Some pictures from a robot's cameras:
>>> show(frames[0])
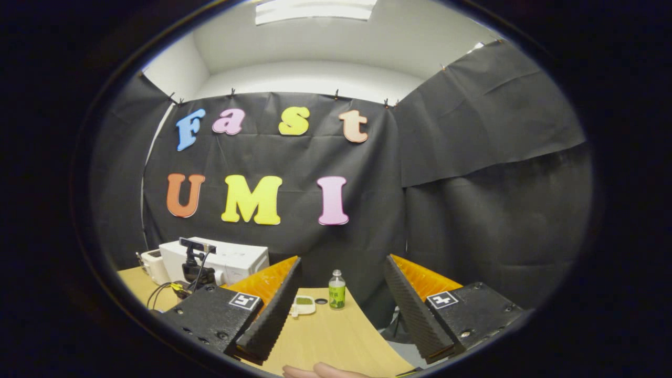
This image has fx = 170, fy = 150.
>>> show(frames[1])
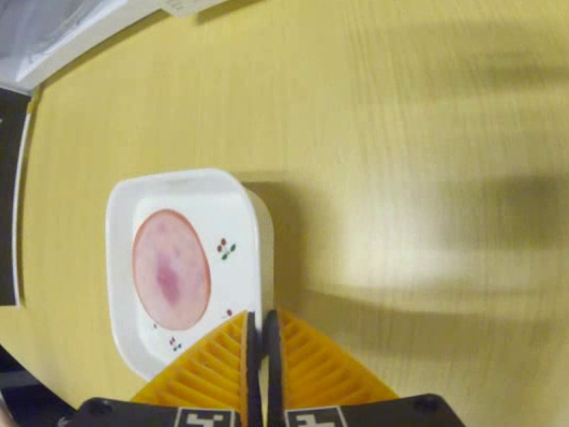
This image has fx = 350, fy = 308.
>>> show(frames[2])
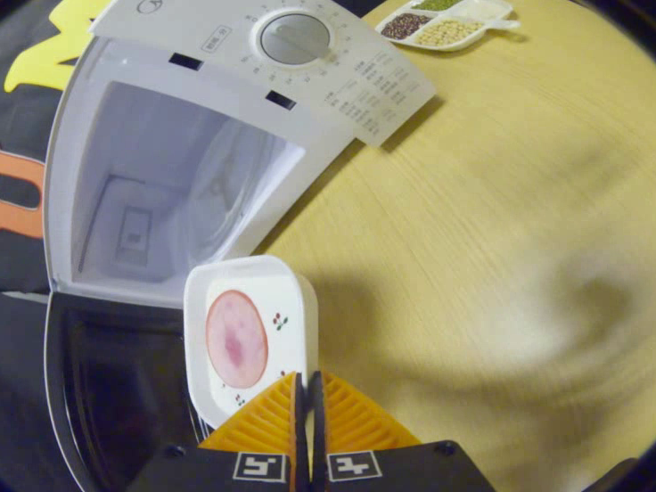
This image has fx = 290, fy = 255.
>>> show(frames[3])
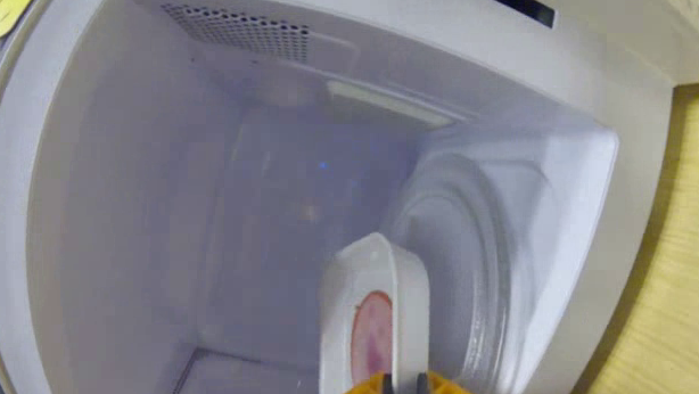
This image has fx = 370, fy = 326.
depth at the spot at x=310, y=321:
385 mm.
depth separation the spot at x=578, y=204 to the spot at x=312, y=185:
251 mm.
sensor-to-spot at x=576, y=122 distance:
112 mm.
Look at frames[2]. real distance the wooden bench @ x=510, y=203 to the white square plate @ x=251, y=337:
202 mm.
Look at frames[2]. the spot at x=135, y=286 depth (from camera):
310 mm.
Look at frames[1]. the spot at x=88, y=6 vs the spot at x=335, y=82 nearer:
The spot at x=335, y=82.
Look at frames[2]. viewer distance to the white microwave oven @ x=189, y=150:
456 mm.
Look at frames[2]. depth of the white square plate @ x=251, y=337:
188 mm.
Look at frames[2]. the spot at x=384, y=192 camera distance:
225 mm.
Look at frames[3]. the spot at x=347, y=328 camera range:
186 mm.
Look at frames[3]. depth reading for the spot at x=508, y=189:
160 mm.
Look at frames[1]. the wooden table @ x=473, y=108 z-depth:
158 mm.
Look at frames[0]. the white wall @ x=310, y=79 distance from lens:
1410 mm.
